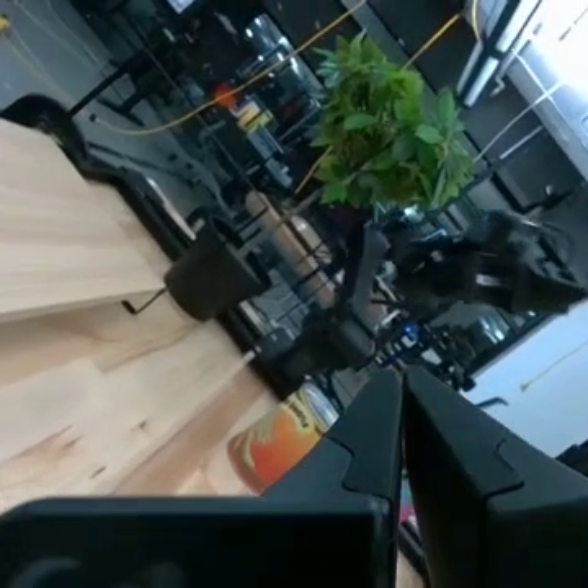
Question: How far is the can in front of your fingers, counting only the direction they point (cm)? Leave out the unit.
Answer: 33.7

Question: Relative to the hand, does the can fall on the left or right?
Answer: left

Question: vertical distance from gripper axis to the can (gripper frame) (cm)?
Answer: down: 25.4

